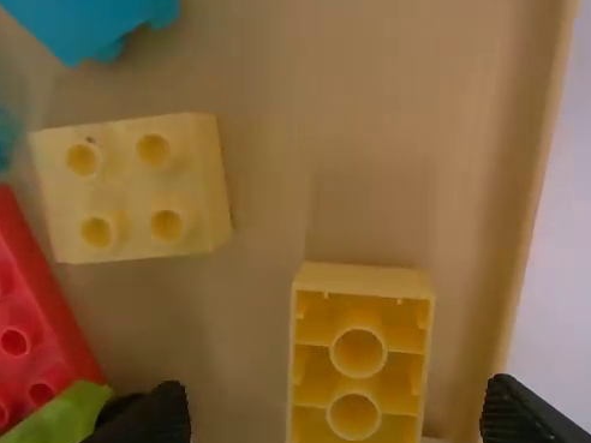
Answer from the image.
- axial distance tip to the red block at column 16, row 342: 29 mm
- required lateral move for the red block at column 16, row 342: Left
